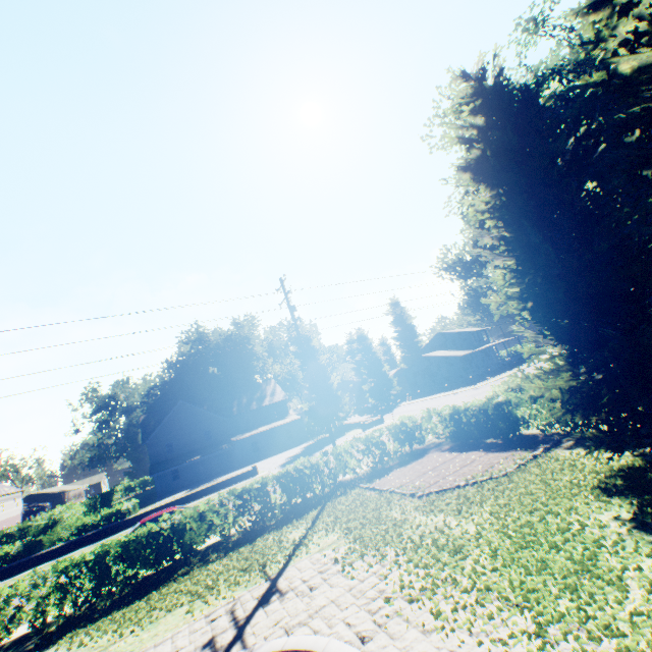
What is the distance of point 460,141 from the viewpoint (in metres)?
10.1

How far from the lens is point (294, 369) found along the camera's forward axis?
64.2 m

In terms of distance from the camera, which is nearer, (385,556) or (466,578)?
(466,578)

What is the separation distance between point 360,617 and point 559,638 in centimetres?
333

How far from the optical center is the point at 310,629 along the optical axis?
248 inches

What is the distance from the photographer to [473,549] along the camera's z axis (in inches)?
278

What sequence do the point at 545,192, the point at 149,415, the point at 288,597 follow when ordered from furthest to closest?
the point at 149,415
the point at 545,192
the point at 288,597

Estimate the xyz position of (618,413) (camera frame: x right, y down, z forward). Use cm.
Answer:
(736, 219, 819)

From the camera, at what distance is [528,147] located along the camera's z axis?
30.9 feet

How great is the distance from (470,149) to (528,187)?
2.64 m

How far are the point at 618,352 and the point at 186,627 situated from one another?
12.1 meters

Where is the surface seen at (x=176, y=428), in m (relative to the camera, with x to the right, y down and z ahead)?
(-20.93, 14.36, 45.72)

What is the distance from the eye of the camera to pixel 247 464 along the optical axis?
141 feet

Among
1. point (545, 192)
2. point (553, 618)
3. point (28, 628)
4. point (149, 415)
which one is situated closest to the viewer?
point (553, 618)

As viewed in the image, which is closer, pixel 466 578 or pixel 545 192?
pixel 466 578

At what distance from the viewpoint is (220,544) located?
13.3 meters

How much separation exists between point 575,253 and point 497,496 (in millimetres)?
6913

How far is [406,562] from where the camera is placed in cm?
724

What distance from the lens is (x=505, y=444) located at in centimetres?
1358

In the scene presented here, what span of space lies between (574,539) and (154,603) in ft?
36.9

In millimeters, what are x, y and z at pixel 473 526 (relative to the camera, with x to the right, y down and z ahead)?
(3623, 4927, 8023)

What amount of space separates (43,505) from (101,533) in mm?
52798

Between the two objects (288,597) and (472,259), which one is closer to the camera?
(288,597)
